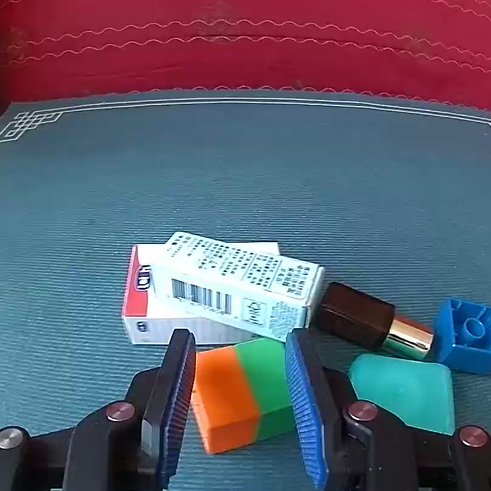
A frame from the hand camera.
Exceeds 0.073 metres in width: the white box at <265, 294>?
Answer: No.
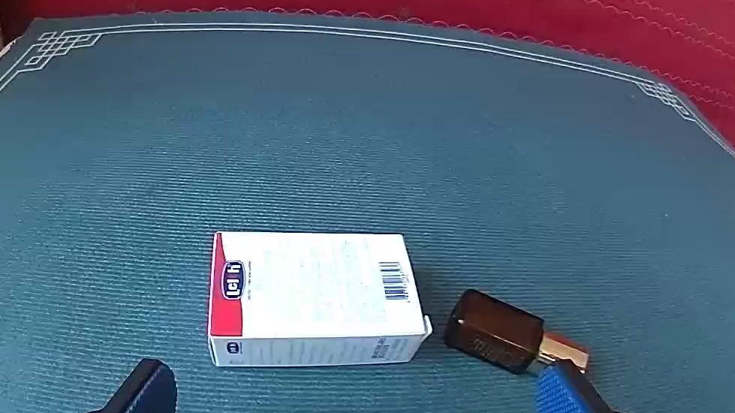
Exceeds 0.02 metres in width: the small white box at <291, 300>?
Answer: Yes.
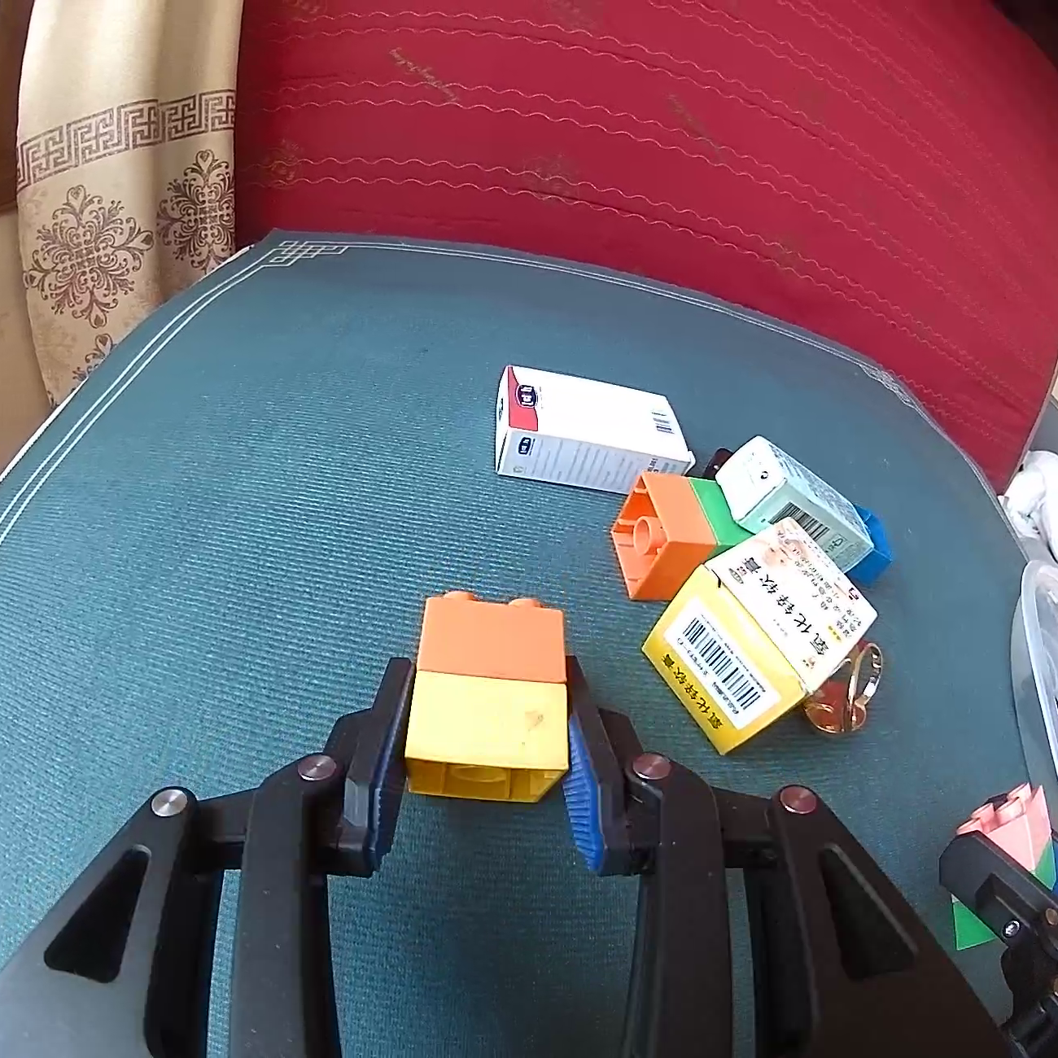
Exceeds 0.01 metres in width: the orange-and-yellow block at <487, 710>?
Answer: Yes.
